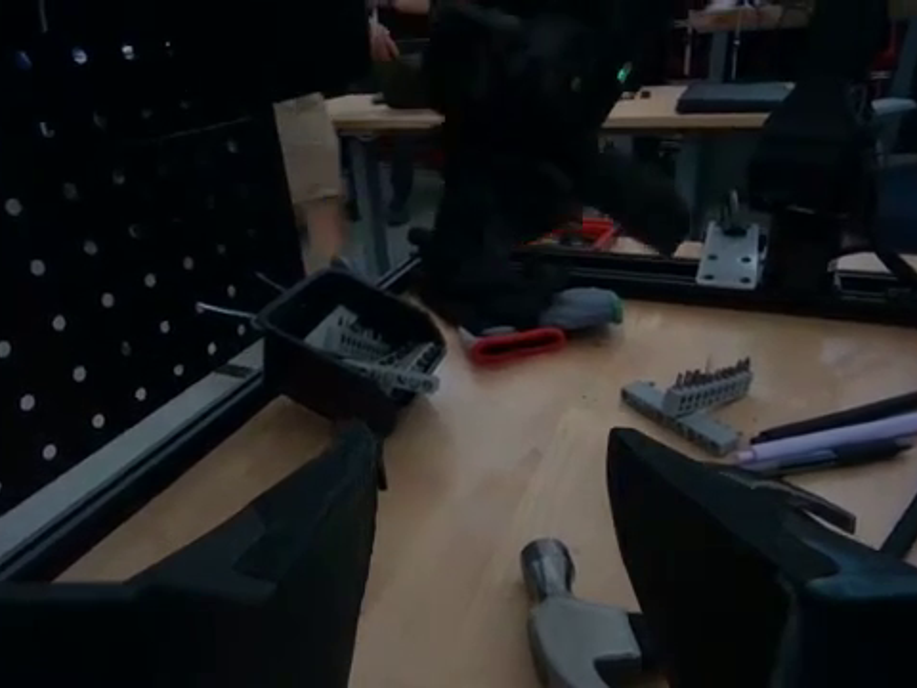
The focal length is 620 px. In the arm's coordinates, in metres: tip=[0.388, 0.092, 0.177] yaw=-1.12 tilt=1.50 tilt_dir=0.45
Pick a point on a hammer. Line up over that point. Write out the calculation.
Hammer: pixel (589, 656)
Where the gripper would land: below the image
Error right in the image: about 0.044 m
Error up in the image: about 0.084 m
Image right, in the arm's axes = (cos(yaw), sin(yaw)) = (cos(-1.12), sin(-1.12)) = (0.436, -0.900)
Image up, in the arm's axes = (-sin(yaw), cos(yaw)) = (0.900, 0.436)
Move = error right * image right + error up * image up = 0.044 * (0.436, -0.900) + 0.084 * (0.900, 0.436) = (0.095, -0.003) m
New position = tip + move = (0.388, 0.092) + (0.095, -0.003) = (0.483, 0.089) m
Length of the move = sqrt(0.095^2 + (-0.003)^2) = 0.095 m
Lined up before moving (within 0.02 m)? 0.095 >= 0.02, so no
